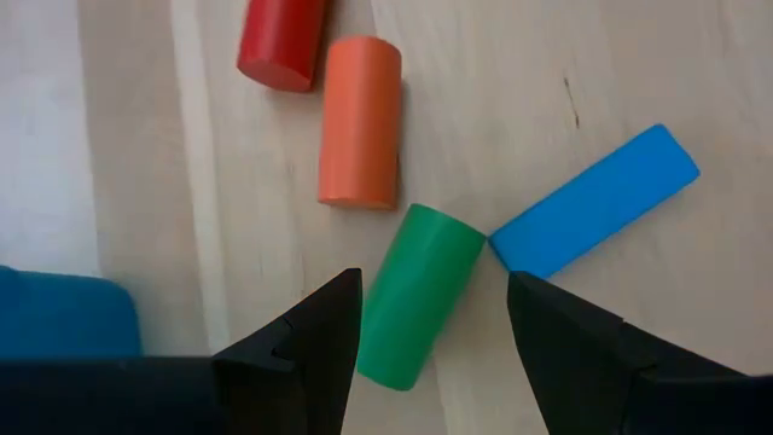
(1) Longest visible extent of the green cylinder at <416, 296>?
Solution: 6.1 cm
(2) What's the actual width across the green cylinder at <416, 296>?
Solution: 2.9 cm
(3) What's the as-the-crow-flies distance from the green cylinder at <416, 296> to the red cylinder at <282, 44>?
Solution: 10.5 cm
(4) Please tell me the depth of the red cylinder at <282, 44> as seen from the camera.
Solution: 14.6 cm
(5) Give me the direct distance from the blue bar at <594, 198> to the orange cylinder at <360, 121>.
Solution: 8.7 cm
